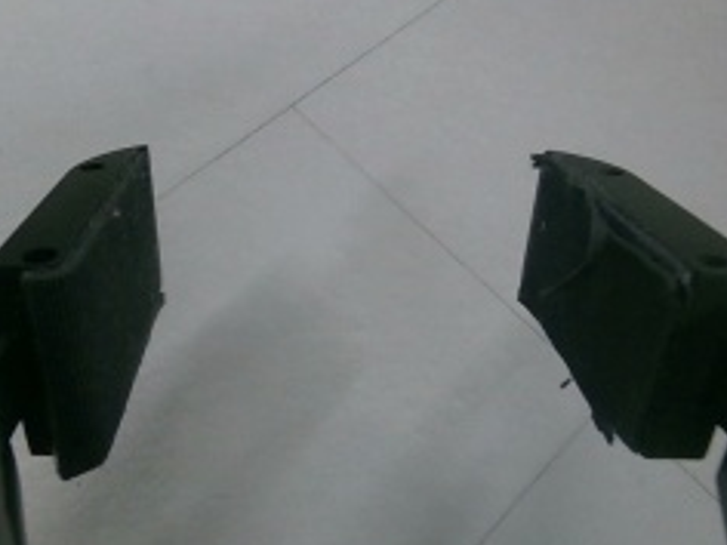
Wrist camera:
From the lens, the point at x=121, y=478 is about 116 mm away.
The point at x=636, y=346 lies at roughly 86 mm from the camera.
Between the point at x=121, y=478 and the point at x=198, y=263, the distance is 44 mm.
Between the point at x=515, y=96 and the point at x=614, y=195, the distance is 79 mm.
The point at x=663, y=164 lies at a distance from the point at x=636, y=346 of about 92 mm.
